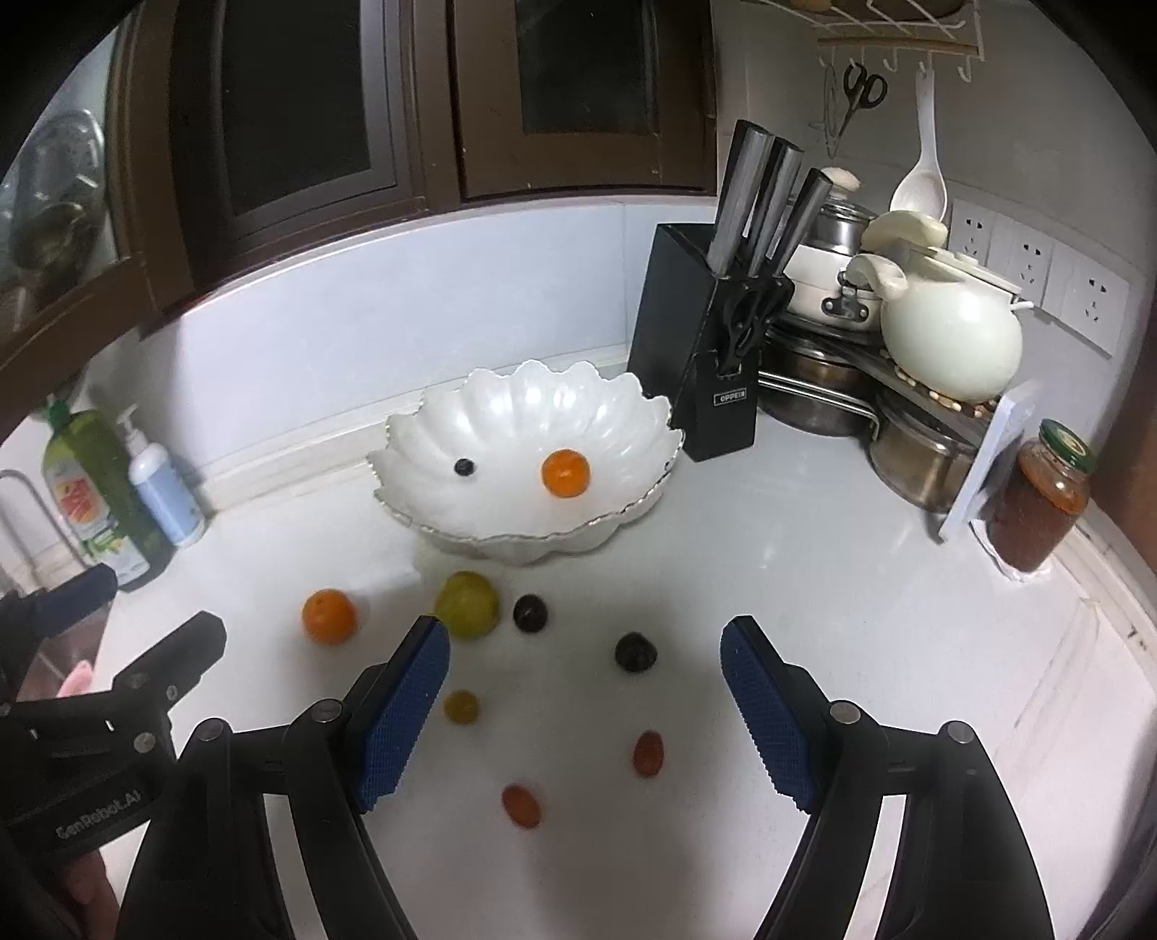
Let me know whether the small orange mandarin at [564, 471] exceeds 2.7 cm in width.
yes
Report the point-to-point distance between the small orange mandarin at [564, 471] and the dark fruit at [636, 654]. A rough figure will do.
about 18 cm
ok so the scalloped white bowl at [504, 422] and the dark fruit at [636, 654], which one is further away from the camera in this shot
the scalloped white bowl
